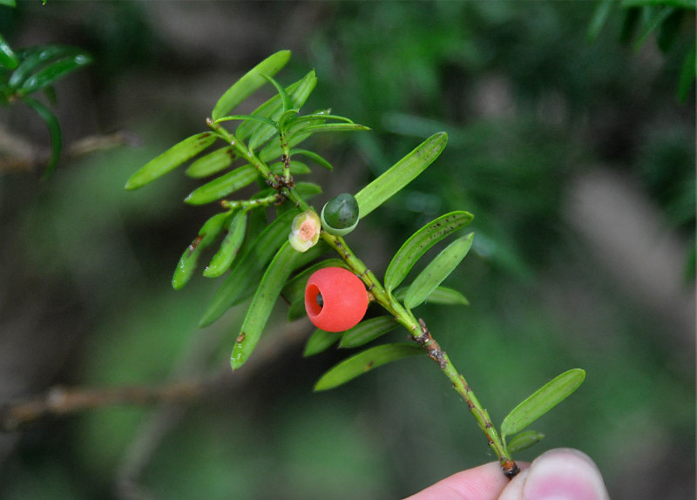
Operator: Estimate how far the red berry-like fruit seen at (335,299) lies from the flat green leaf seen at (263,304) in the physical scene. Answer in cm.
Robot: 1.5 centimetres
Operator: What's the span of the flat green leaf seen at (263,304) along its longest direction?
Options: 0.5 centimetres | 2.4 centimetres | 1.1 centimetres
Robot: 2.4 centimetres
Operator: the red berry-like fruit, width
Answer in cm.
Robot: 1.0 centimetres
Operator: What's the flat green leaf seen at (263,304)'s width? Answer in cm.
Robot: 0.4 centimetres
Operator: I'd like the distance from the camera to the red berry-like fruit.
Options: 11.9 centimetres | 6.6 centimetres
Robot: 11.9 centimetres
